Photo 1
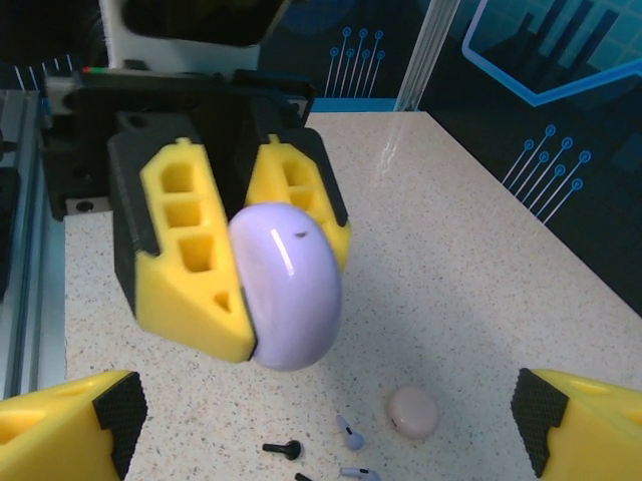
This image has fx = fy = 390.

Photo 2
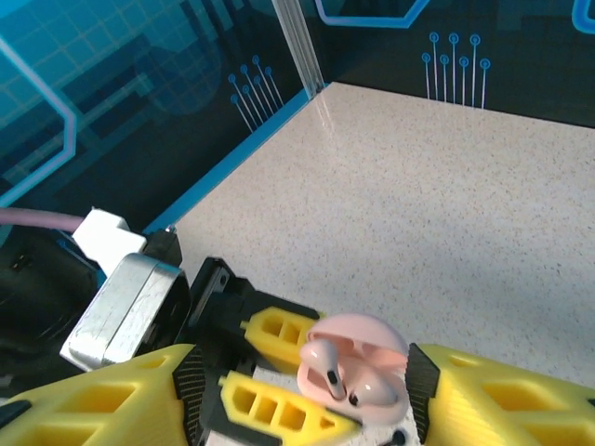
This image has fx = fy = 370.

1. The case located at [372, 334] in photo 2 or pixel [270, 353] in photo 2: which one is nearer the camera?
The case located at [372, 334] in photo 2
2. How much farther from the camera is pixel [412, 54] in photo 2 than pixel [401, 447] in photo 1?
12.9 in
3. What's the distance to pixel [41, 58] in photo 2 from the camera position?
Roughly 22.4 in
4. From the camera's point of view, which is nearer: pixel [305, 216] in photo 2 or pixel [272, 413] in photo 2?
Pixel [272, 413] in photo 2
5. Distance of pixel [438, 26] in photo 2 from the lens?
Roughly 24.2 in
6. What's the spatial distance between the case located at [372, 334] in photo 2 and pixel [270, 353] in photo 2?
Roughly 2.3 in
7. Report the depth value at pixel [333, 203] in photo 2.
Roughly 25.0 in
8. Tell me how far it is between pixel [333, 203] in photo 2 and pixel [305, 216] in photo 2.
Roughly 2.1 in
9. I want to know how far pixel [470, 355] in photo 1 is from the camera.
Roughly 17.7 in
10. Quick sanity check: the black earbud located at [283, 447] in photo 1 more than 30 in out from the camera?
No
